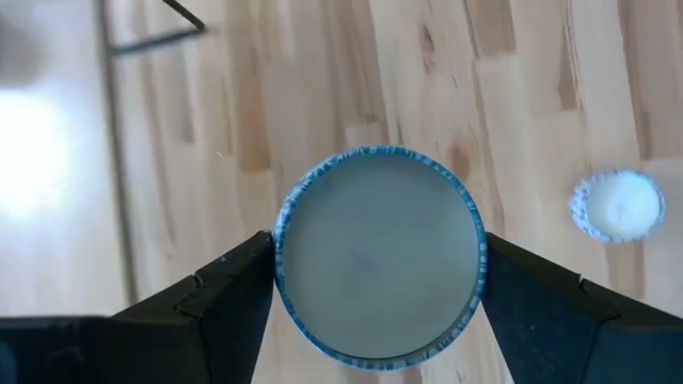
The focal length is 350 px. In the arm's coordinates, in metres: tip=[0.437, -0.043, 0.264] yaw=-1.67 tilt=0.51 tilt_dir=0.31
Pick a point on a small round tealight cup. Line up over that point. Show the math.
Small round tealight cup: pixel (376, 254)
Going straight down, the gripper lands at: (375, 255)
Gap right in the picture ≈ 0.001 m
Gap up in the picture ≈ 0.001 m
Picture right, in the arm's axes = (cos(yaw), sin(yaw)) = (cos(-1.67), sin(-1.67)) = (-0.099, -0.995)
Picture up, in the arm's axes = (-sin(yaw), cos(yaw)) = (0.995, -0.099)
Move = gap right × picture right + gap up × picture up = 0.001 × (-0.099, -0.995) + 0.001 × (0.995, -0.099) = (0.001, -0.001) m
Target = tip + move = (0.437, -0.043) + (0.001, -0.001) = (0.438, -0.044) m
Distance to move = √(0.001² + (-0.001)²) = 0.001 m
Lined up before the move (within 0.02 m)? 0.001 < 0.02, so yes
